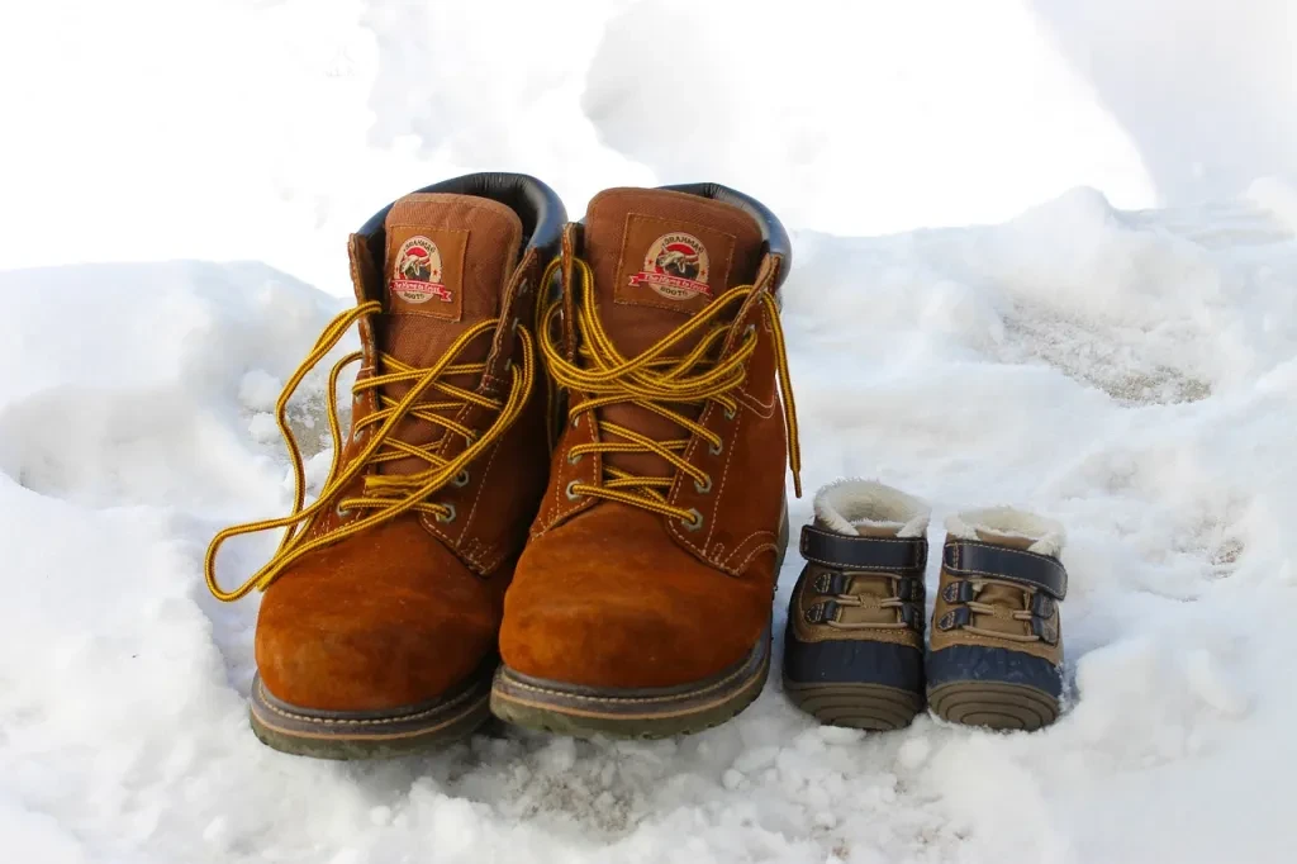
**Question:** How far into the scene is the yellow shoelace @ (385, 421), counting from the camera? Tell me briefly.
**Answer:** The yellow shoelace @ (385, 421) sits about 78.7 cm away.

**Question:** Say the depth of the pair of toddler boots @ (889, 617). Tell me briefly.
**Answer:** It's roughly 75.1 cm from the lens.

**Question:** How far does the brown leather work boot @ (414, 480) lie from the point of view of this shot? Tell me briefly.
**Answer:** About 76.9 cm from the camera.

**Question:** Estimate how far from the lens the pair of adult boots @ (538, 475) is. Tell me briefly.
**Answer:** 82.1 cm from the camera.

